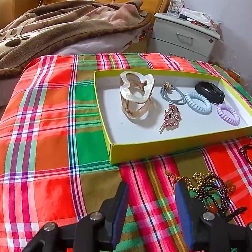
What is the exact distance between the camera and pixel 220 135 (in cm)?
18.6

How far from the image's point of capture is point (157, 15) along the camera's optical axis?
0.761m

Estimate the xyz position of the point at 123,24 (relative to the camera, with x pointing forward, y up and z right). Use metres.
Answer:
(0.688, 0.518, -0.034)

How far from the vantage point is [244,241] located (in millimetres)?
45

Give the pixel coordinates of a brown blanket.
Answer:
(25, 37)

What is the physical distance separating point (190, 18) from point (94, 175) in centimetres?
113.6

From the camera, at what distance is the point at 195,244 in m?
0.053

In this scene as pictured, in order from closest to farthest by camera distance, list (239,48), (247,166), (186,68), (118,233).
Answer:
(118,233) < (247,166) < (186,68) < (239,48)

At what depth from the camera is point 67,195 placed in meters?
0.138

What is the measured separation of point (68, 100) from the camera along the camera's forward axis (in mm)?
234

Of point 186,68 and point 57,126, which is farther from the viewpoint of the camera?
point 186,68

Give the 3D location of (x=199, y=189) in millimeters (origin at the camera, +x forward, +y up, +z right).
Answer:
(154, -71, 82)

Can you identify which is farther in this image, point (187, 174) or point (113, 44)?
point (113, 44)

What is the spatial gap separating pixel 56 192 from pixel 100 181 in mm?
47

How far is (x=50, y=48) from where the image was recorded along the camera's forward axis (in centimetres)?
42.5

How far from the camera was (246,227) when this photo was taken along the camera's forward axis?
0.051 metres

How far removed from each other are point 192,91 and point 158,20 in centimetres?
76.5

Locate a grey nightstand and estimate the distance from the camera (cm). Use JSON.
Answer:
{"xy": [184, 37], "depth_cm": 79.6}

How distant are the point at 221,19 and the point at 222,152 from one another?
4.398 feet
